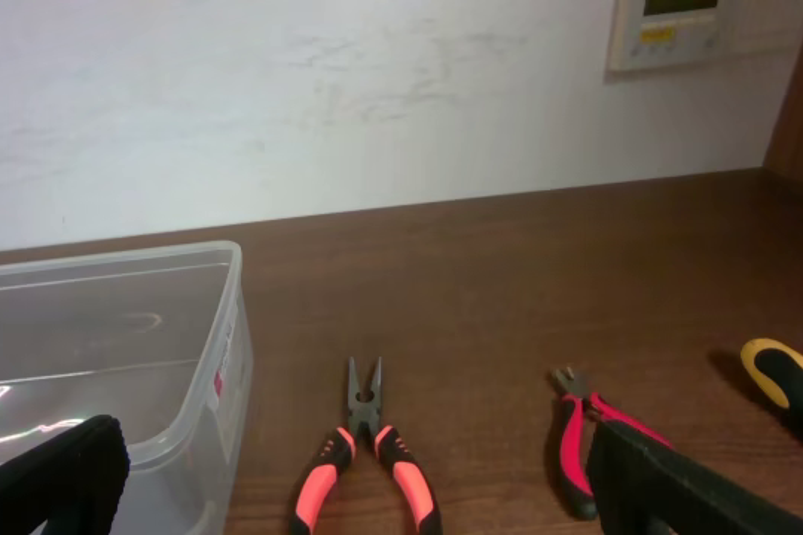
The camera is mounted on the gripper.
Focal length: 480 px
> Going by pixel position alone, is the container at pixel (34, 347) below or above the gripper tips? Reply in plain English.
In the 2D image, the container at pixel (34, 347) is above the gripper tips.
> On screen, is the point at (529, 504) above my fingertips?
No.
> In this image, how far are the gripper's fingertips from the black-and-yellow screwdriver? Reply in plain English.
It measures 12.7in.
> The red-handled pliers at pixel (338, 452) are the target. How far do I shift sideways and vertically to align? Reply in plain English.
Adjust 0.4in left and 5.7in down.
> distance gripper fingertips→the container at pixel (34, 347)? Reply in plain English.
Around 14.4in to the container.
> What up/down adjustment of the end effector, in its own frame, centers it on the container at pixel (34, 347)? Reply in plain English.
Shift 5.4in down.
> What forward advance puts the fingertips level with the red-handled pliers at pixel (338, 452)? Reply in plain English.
Looks like 5.5in.
